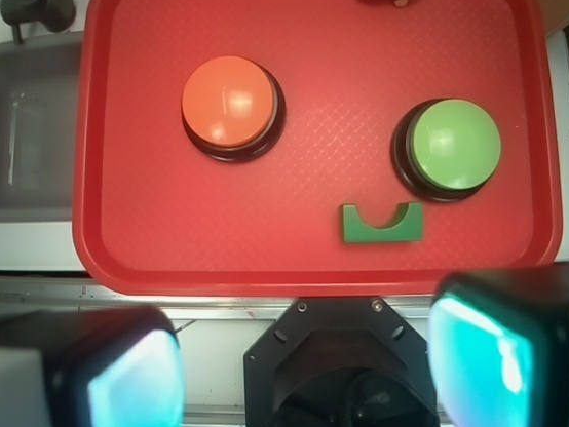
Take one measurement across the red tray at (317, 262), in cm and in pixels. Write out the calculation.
Physical span ≈ 40.7 cm
Opposite edges: (78, 125), (554, 125)
Span in the image = 554 - 78 = 476 px
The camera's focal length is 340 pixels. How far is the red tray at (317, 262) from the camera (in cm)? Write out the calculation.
Depth = focal length × physical span / span in the image = 340 × 40.7 / 476 = 29.1 cm
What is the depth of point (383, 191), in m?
0.292
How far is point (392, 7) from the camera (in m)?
0.302
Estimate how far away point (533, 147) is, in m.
0.292
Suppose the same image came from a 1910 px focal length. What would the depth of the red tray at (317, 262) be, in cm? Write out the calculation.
Depth = focal length × physical span / span in the image = 1910 × 40.7 / 476 = 163.3 cm
